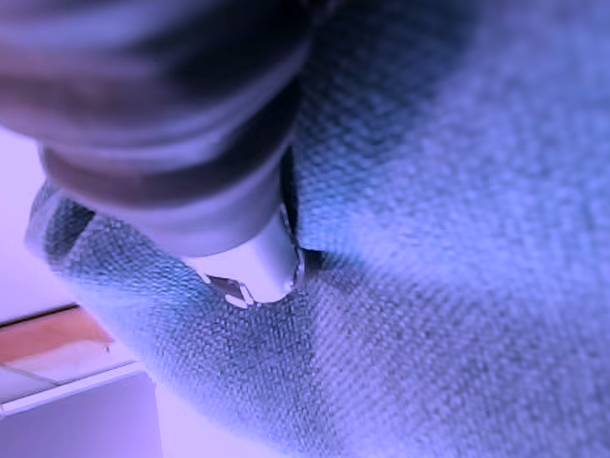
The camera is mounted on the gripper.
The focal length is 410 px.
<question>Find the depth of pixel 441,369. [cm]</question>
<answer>9.2 centimetres</answer>
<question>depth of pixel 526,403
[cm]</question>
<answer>8.9 centimetres</answer>
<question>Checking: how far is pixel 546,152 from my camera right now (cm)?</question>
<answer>6.8 centimetres</answer>
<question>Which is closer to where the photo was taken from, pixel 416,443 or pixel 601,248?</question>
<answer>pixel 601,248</answer>
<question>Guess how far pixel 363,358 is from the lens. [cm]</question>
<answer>9.9 centimetres</answer>
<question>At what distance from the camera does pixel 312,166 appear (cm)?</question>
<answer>8.7 centimetres</answer>
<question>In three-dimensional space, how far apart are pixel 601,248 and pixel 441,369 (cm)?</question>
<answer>4.1 centimetres</answer>
